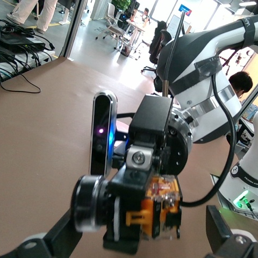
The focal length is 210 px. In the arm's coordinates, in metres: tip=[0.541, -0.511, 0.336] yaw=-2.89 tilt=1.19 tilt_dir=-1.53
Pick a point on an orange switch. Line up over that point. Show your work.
Orange switch: pixel (155, 206)
Spot straight below the gripper: (145, 210)
Error right in the picture: about -0.001 m
Error up in the picture: about -0.012 m
Picture right, in the arm's axes = (cos(yaw), sin(yaw)) = (cos(-2.89), sin(-2.89)) = (-0.969, -0.249)
Picture up, in the arm's axes = (-sin(yaw), cos(yaw)) = (0.249, -0.969)
Move = error right * picture right + error up * picture up = -0.001 * (-0.969, -0.249) + (-0.012) * (0.249, -0.969) = (-0.002, 0.012) m
Goal = tip + move = (0.541, -0.511) + (-0.002, 0.012) = (0.539, -0.499) m
Distance to move = sqrt((-0.002)^2 + 0.012^2) = 0.012 m
Already lined up (within 0.02 m)? 0.012 < 0.02, so yes
